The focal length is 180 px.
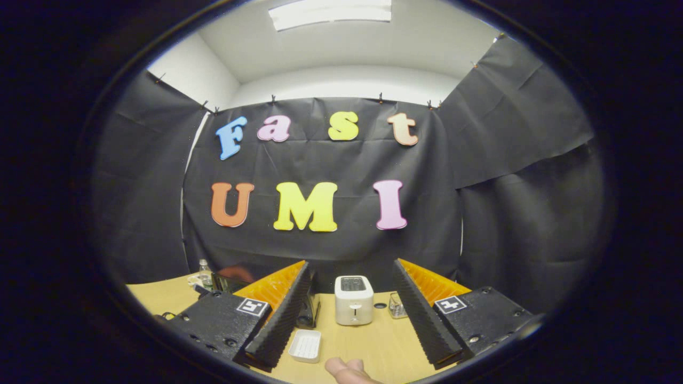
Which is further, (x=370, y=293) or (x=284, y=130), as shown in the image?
(x=284, y=130)

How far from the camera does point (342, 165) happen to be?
1.001 m

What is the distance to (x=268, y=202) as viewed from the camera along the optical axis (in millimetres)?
926

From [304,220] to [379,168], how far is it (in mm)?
544

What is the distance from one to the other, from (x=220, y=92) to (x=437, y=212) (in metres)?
2.642

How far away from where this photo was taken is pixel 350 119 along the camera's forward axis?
106.8 cm

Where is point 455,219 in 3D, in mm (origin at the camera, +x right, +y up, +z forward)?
(678, -160, 866)

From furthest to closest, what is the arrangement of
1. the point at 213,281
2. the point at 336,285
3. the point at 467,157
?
the point at 467,157 → the point at 336,285 → the point at 213,281

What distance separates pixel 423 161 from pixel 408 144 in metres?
0.158

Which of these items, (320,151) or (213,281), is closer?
(213,281)

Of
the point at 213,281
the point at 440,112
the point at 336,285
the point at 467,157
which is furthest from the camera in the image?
the point at 440,112

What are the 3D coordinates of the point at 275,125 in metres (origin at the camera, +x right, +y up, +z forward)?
(-0.468, 0.560, 1.033)

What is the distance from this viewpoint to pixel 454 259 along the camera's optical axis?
0.820 metres

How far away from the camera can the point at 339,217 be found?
92.2cm

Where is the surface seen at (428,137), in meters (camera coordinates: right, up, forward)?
(0.567, 0.439, 0.980)

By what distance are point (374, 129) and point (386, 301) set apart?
115.7cm

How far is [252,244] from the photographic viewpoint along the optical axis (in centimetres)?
85.1

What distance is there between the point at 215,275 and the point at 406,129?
1364mm

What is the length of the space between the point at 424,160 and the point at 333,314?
106.1cm

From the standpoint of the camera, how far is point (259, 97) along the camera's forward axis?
1.408 metres

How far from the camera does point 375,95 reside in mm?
1153

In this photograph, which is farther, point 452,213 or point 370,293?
point 452,213

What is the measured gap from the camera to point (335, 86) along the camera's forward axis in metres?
1.338
